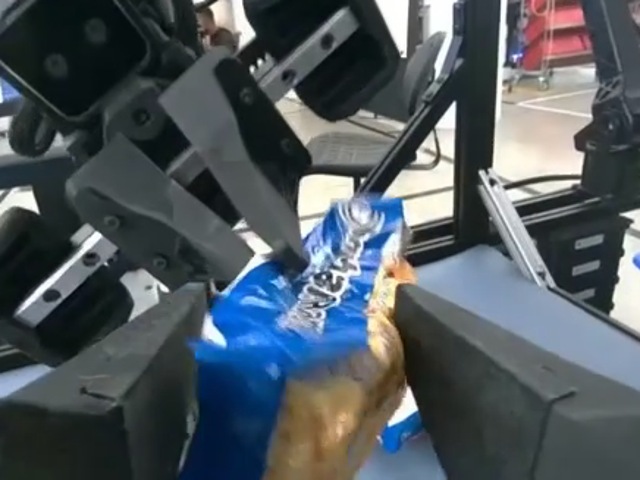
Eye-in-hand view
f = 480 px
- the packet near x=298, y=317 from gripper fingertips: 1 centimeter
